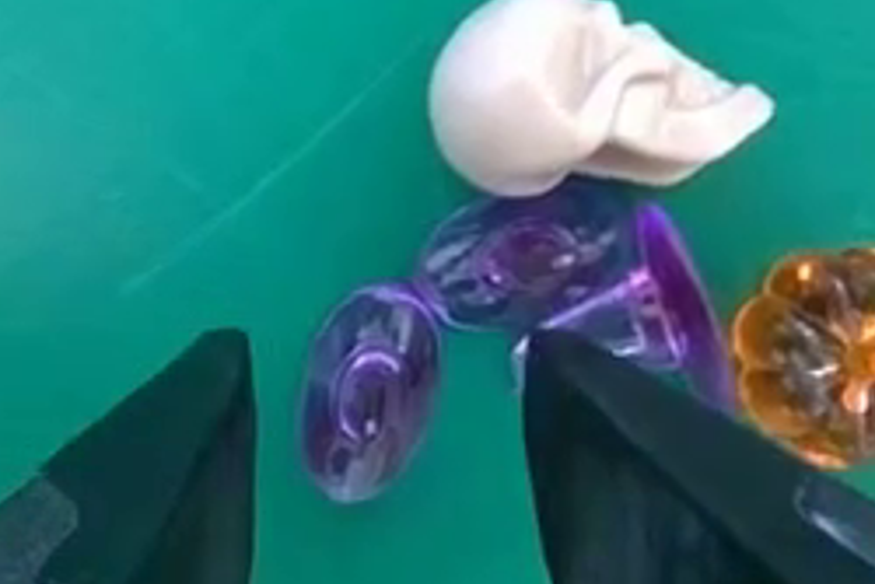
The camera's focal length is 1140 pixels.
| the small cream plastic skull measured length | 28 millimeters |
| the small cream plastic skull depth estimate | 112 millimeters |
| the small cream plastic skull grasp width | 20 millimeters |
